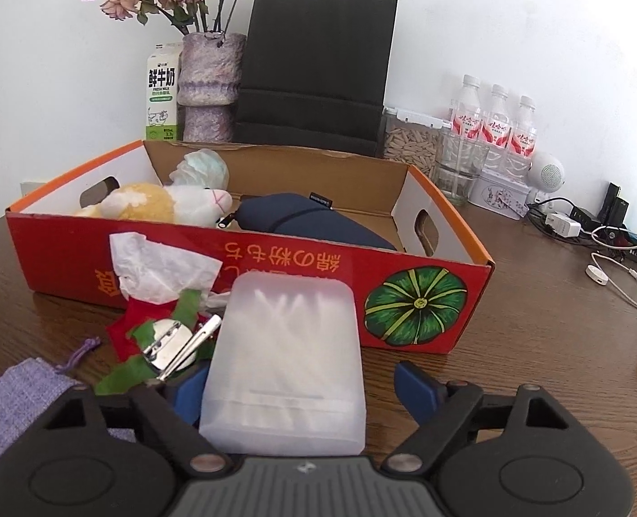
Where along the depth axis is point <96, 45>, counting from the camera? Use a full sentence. The distance between the lens and point <96, 45> is 61.7 centimetres.
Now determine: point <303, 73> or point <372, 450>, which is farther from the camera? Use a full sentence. Of the pair point <303, 73> and point <372, 450>, the one farther out is point <303, 73>.
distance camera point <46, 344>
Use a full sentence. In this image, the depth of point <46, 344> is roughly 16.0 centimetres.
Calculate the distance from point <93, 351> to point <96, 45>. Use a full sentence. A straight line from point <93, 351> to point <96, 45> would be 90.9 centimetres long.
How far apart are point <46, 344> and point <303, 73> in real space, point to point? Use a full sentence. From point <46, 344> to point <303, 73> it is 53.0 centimetres.
